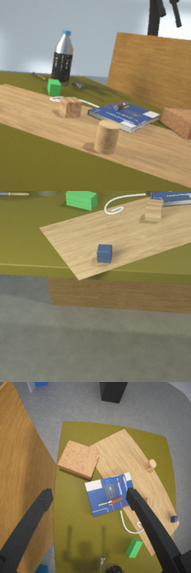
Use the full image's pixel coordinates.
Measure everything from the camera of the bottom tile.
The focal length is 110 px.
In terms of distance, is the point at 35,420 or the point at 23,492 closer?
the point at 23,492

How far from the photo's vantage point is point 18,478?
340 mm

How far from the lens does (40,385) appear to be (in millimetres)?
1365

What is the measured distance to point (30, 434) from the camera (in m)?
0.400

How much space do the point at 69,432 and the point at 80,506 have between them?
29.0 cm

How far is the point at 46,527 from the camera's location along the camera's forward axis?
2.357ft

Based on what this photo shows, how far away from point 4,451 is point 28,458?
18.5 centimetres

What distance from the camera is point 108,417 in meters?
1.403

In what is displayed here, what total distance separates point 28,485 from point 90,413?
136.9 cm

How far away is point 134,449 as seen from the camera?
1.414ft

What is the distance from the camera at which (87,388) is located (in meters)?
1.498

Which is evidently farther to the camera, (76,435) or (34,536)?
(34,536)

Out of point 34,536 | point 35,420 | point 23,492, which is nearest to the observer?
point 23,492

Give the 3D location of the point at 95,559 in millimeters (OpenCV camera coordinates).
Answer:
(7, 314, 321)

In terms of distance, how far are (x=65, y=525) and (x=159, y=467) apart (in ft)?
1.527

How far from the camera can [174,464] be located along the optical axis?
1.464 m

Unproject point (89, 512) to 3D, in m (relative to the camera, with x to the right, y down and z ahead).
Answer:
(-0.018, 0.121, 0.354)
